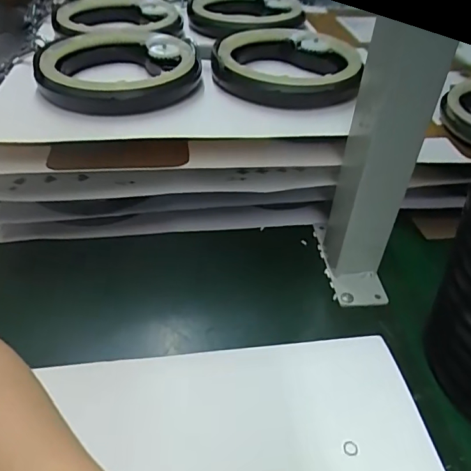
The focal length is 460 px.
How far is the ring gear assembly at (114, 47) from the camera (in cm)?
37.7
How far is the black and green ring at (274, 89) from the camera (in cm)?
39.0
